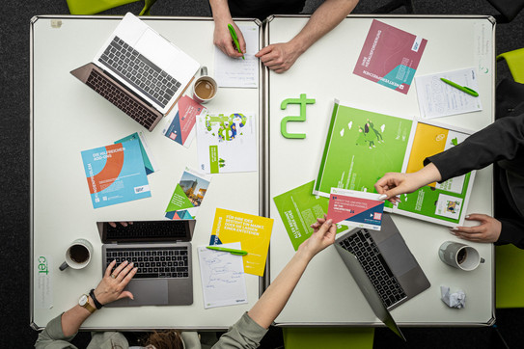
(1) Estimate the distance from the camera to the green brochure at 393,152. Answer in a sentence.
Solution: The camera is separated from the green brochure at 393,152 by 5.5 feet.
(2) Find the distance between the spot at 176,77 and the camera. Answer in a sentence.
Solution: In camera coordinates, the spot at 176,77 has a depth of 5.4 feet.
(3) how far between the green brochure at 393,152 and the laptop keyboard at 153,260
Reply in plain English.
Solution: Straight-line distance, the green brochure at 393,152 to the laptop keyboard at 153,260: 2.8 feet.
(4) How far off is the spot at 44,272 from whoever took this picture? Answer in a sentence.
Solution: The range from the camera to the spot at 44,272 is 5.5 feet.
(5) The laptop keyboard at 153,260 is how far from the camera? Answer in a sentence.
Solution: The laptop keyboard at 153,260 lies at roughly 5.5 feet from the camera.
(6) Estimate how far from the lens the magenta brochure at 390,56 is. Answer in a sentence.
Solution: Looking through the camera, the magenta brochure at 390,56 is about 5.5 feet away.
